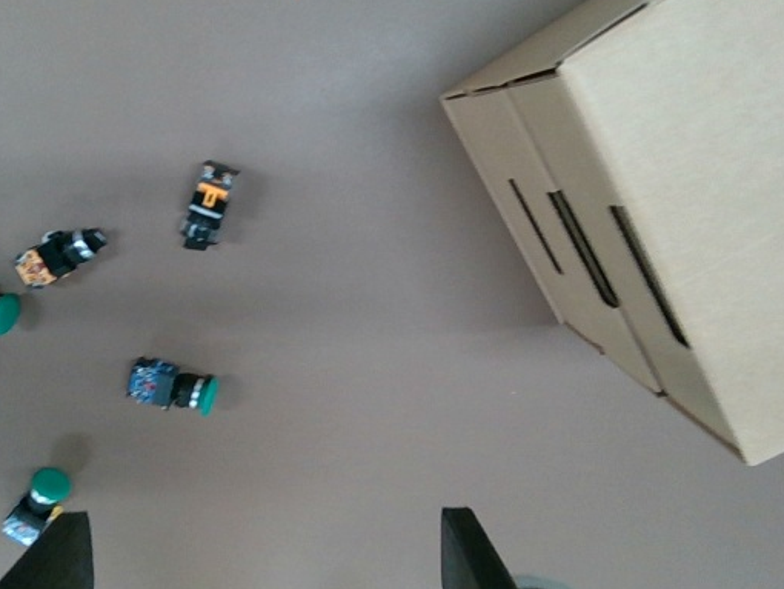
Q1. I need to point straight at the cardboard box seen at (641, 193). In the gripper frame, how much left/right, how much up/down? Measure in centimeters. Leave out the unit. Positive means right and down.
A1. (17.0, -9.7)

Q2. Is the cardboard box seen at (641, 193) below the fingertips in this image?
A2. no

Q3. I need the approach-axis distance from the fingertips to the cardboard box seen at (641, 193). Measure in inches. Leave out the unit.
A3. 5.0

